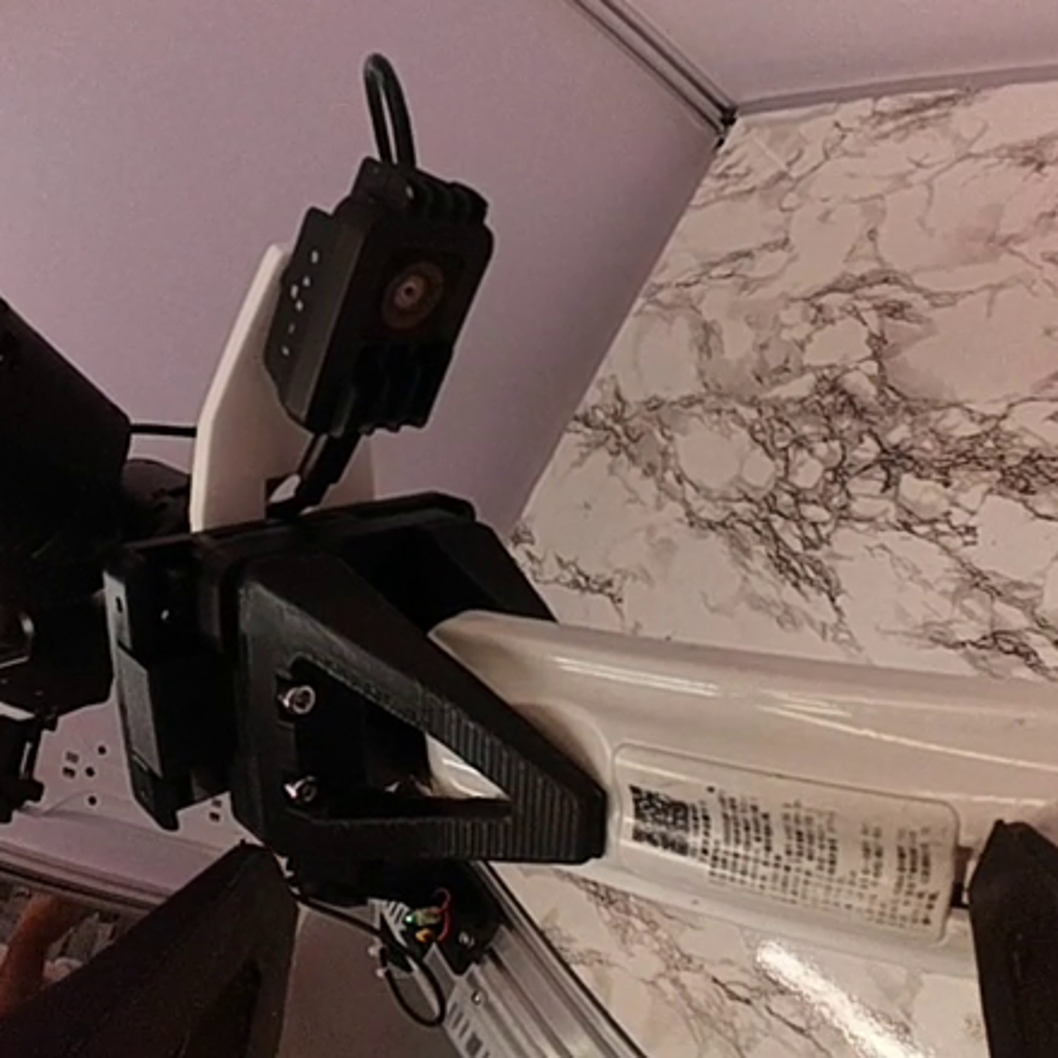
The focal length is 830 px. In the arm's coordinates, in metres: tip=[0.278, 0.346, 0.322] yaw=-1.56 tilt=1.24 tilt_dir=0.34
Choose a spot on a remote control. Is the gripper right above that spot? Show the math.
Remote control: at (830, 785)
Where the gripper would land: (779, 904)
Error right in the image ≈ 0.015 m
Error up in the image ≈ 0.015 m
Image right, in the arm's axes = (cos(yaw), sin(yaw)) = (cos(-1.56), sin(-1.56)) = (0.011, -1.000)
Image up, in the arm's axes = (-sin(yaw), cos(yaw)) = (1.000, 0.011)
Move = error right * image right + error up * image up = 0.015 * (0.011, -1.000) + 0.015 * (1.000, 0.011) = (0.015, -0.015) m
New position = tip + move = (0.278, 0.346) + (0.015, -0.015) = (0.293, 0.331) m
Length of the move = sqrt(0.015^2 + (-0.015)^2) = 0.021 m
Lined up (within 0.02 m)? 0.021 >= 0.02, so no
